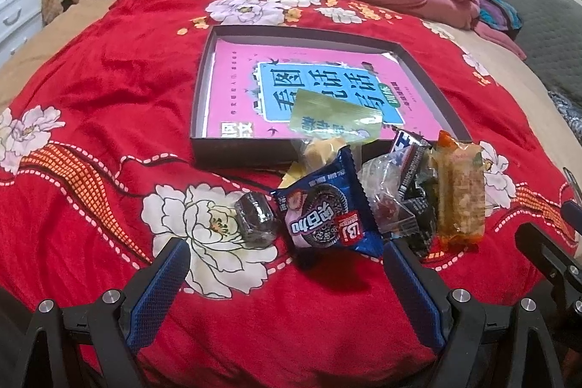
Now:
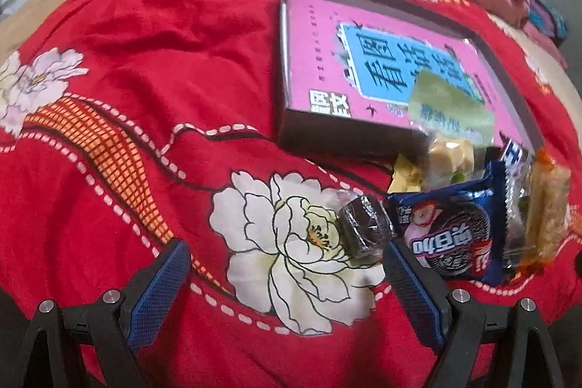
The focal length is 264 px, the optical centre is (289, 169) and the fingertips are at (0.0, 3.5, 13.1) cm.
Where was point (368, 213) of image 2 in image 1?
[251, 204]
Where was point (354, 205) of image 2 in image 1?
[242, 200]
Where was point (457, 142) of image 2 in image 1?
[328, 141]
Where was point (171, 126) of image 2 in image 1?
[119, 158]
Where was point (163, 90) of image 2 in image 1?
[114, 134]
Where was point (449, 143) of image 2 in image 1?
[321, 143]
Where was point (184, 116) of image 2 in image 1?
[127, 151]
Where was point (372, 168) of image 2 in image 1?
[267, 174]
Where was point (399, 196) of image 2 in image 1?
[281, 190]
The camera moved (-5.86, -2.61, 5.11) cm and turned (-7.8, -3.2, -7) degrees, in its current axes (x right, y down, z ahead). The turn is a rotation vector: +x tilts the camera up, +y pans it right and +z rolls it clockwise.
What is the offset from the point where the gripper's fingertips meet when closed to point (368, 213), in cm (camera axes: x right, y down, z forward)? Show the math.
Match in image 1: (251, 204)
Lens distortion: small
Without the rotation = (251, 204) rotated by (7.8, 3.2, 7) degrees = (264, 164)
Disparity in x = 264 - 368 = -104 px
Pixels from centre = 264 - 289 = -25 px
Depth = (focal length * move right - pixels from centre * move ahead) / disparity = (264 * (-5.86) - (-25) * 5.11) / (-104) = (-1547.04 - (-127.75)) / (-104) = -1419.29 / (-104) = 13.6 cm
Right of the camera ~ 4.3 cm
Down from the camera ~ 2.4 cm
From the fingertips = (right, down, depth) - fingertips = (4.3, 2.4, 13.6) - (0.0, 3.5, 13.1) = (4.3, -1.1, 0.5) cm
Between the fingers? maybe
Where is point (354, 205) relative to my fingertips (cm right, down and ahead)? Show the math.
Match in image 1: (242, 200)
Lens distortion: small
Without the rotation = (242, 200) rotated by (7.8, 3.2, 7) degrees = (256, 159)
Disparity in x = 256 - 354 = -98 px
Pixels from centre = 256 - 289 = -33 px
Depth = (focal length * move right - pixels from centre * move ahead) / disparity = (264 * (-5.86) - (-33) * 5.11) / (-98) = (-1547.04 - (-168.63)) / (-98) = -1378.41 / (-98) = 14.1 cm
Right of the camera = (x - centre x) * depth / focal length = (354 - 289) * 14.1 / 264 = 3.5 cm
Down from the camera = (y - centre y) * depth / focal length = (205 - 169) * 14.1 / 264 = 1.9 cm
From the fingertips = (right, down, depth) - fingertips = (3.5, 1.9, 14.1) - (0.0, 3.5, 13.1) = (3.5, -1.6, 1.0) cm
Between the fingers? maybe
